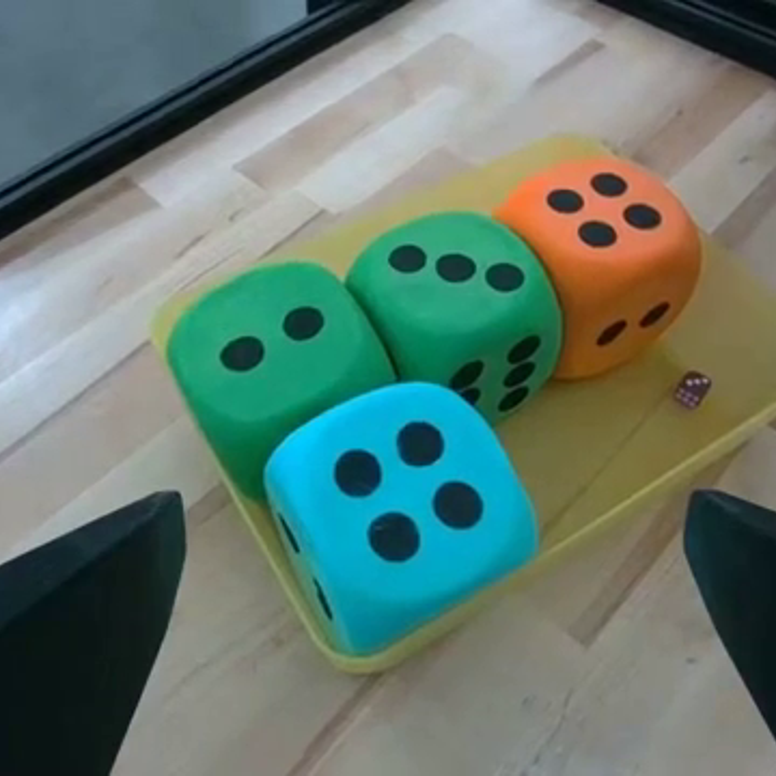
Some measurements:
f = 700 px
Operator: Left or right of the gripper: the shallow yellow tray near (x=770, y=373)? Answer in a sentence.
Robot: With the gripper as reference, the shallow yellow tray near (x=770, y=373) sits to the right.
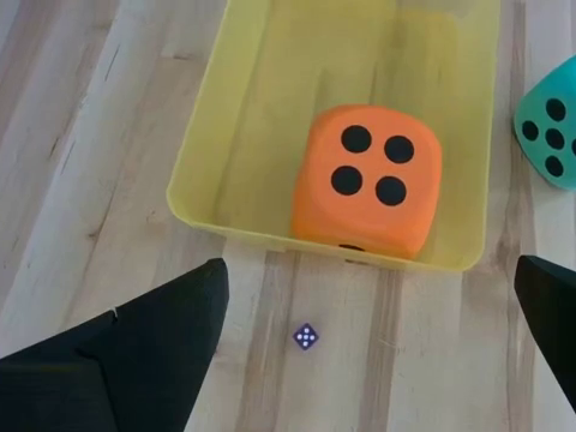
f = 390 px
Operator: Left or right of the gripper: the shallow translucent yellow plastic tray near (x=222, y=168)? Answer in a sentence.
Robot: With the gripper as reference, the shallow translucent yellow plastic tray near (x=222, y=168) sits to the left.
